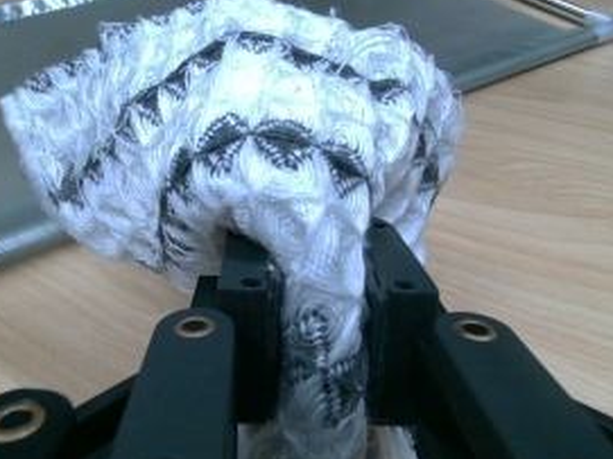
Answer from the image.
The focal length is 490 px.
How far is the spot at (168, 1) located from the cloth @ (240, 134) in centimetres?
36.0cm.

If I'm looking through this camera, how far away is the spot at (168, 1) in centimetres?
38.8cm.

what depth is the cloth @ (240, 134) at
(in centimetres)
8.5cm.

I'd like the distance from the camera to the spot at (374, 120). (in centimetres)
9.2cm.

